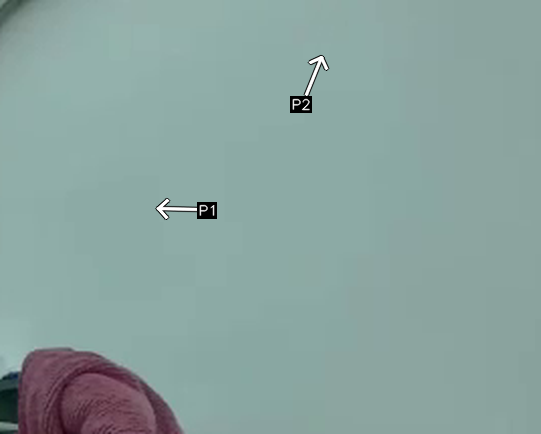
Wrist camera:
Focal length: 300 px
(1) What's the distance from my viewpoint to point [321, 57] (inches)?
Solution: Around 18.9 inches.
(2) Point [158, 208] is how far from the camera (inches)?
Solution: Around 16.6 inches.
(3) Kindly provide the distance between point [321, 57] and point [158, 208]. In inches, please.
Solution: Around 13.2 inches.
